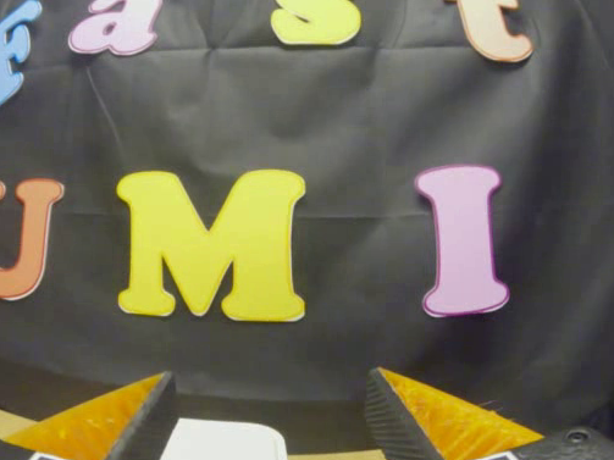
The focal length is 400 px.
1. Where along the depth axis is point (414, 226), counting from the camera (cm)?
68.2
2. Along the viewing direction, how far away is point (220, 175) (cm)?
69.5
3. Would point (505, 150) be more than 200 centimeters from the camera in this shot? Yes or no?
No
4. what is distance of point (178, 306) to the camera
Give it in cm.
66.7
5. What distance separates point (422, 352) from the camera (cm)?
66.4
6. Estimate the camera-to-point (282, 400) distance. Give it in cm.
65.4
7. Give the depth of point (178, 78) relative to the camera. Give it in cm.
71.2
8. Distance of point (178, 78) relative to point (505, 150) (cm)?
67.9
